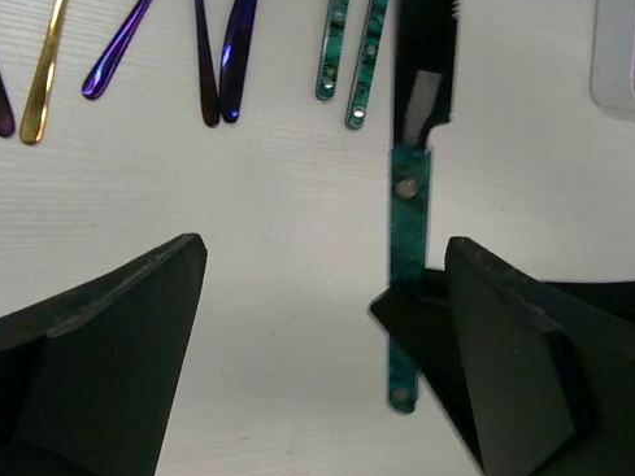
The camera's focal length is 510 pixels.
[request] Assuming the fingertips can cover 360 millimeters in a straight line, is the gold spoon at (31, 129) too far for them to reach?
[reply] No
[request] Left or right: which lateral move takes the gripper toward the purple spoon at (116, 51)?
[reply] left
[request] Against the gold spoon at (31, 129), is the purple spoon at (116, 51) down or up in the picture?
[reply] up
